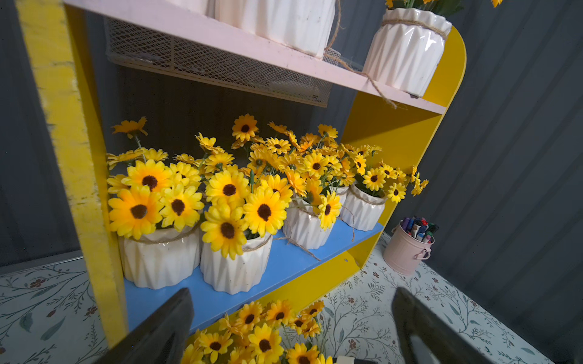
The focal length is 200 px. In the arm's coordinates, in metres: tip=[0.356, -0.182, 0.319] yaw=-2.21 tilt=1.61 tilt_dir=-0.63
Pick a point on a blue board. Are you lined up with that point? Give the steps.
Blue board: pixel (290, 262)
Spot straight below the gripper: below the image
Error right in the image ≈ 0.036 m
Error up in the image ≈ 0.183 m
Image right, in the arm's axes = (cos(yaw), sin(yaw)) = (cos(-2.21), sin(-2.21)) = (-0.597, -0.803)
Image up, in the arm's axes = (-sin(yaw), cos(yaw)) = (0.803, -0.597)
Move = error right · image right + error up · image up = 0.036 · (-0.597, -0.803) + 0.183 · (0.803, -0.597) = (0.125, -0.138) m
Goal = tip + move = (0.356, -0.182) + (0.125, -0.138) = (0.481, -0.320) m
Distance to move = √(0.125² + (-0.138)²) = 0.186 m
Lined up (within 0.02 m)? 0.186 ≥ 0.02, so no
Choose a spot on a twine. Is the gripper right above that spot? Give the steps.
Twine: pixel (405, 21)
Spot straight below the gripper: below the image
Error right in the image ≈ 0.097 m
Error up in the image ≈ 0.229 m
Image right, in the arm's axes = (cos(yaw), sin(yaw)) = (cos(-2.21), sin(-2.21)) = (-0.597, -0.803)
Image up, in the arm's axes = (-sin(yaw), cos(yaw)) = (0.803, -0.597)
Move = error right · image right + error up · image up = 0.097 · (-0.597, -0.803) + 0.229 · (0.803, -0.597) = (0.126, -0.215) m
Goal = tip + move = (0.356, -0.182) + (0.126, -0.215) = (0.482, -0.397) m
Distance to move = √(0.126² + (-0.215)²) = 0.249 m
Lined up (within 0.02 m)? 0.249 ≥ 0.02, so no
